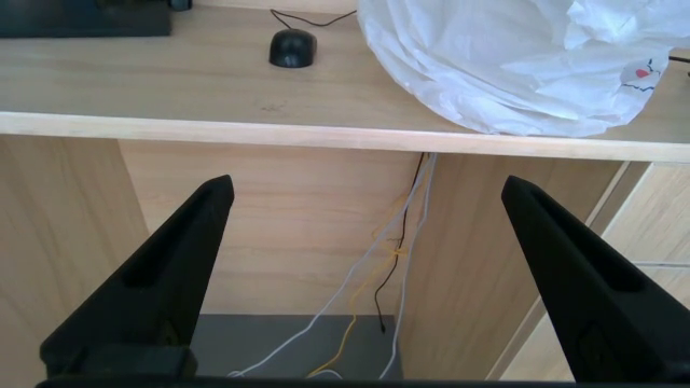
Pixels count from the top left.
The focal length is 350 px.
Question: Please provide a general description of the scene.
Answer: A light wooden desk holds a black computer mouse, a crumpled white plastic bag and part of a dark object at the upper left. Beneath the desktop, white, yellow and black cables hang down towards a grey floor. Two black gripper fingers extend into the view from the left and right.

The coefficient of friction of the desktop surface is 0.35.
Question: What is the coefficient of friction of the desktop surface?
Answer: 0.35

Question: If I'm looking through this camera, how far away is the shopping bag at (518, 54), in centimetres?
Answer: 23.8 cm

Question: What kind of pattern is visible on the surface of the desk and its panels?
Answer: A light wood grain

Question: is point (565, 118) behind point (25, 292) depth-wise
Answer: no

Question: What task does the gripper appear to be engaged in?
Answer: Possibly approaching the desk; the exact task is unclear

